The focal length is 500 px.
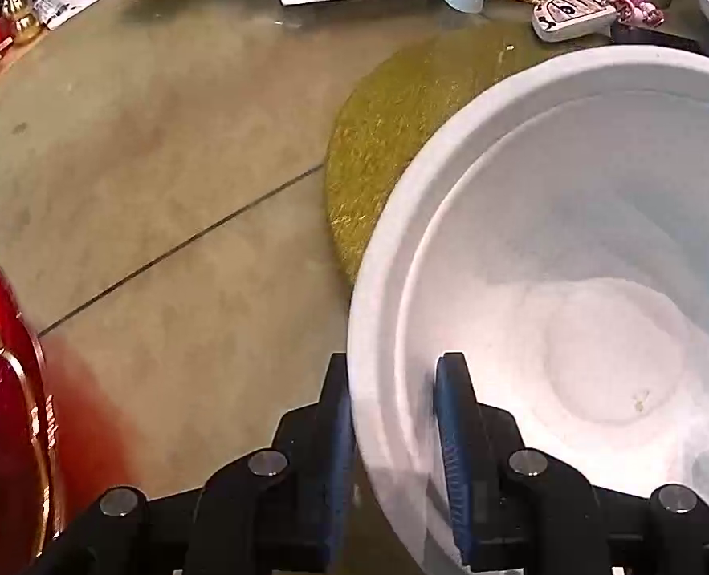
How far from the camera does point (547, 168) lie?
131mm

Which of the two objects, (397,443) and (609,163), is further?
(609,163)

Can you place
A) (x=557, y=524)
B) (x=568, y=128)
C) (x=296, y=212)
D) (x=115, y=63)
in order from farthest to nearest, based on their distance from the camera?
(x=115, y=63)
(x=296, y=212)
(x=568, y=128)
(x=557, y=524)

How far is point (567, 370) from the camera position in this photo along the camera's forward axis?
0.466 feet

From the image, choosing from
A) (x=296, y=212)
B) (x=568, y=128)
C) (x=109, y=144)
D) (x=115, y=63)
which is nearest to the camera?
(x=568, y=128)

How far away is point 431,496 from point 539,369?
6.2cm

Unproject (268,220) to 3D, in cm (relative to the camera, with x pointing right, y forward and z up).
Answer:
(-4.6, 26.2, 3.5)

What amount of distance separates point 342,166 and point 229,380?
122 millimetres

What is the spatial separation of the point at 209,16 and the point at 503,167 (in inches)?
14.45

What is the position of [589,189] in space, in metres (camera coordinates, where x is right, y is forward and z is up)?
(0.071, 0.137, 0.029)

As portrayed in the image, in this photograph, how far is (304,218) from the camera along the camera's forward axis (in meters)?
0.26

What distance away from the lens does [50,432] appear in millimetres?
131

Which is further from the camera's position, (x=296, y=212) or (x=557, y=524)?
(x=296, y=212)

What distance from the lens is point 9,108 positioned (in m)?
0.33

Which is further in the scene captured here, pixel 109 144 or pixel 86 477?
pixel 109 144

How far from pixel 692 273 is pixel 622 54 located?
0.08m

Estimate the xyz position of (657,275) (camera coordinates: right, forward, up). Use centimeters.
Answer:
(9.9, 14.2, 0.2)

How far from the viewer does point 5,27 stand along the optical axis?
1.209 ft

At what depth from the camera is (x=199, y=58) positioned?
1.129 feet

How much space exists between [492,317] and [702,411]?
0.264 feet

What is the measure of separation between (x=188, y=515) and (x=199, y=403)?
145 millimetres

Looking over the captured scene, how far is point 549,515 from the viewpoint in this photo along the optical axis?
6.5cm

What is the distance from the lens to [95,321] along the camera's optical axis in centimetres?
23.2
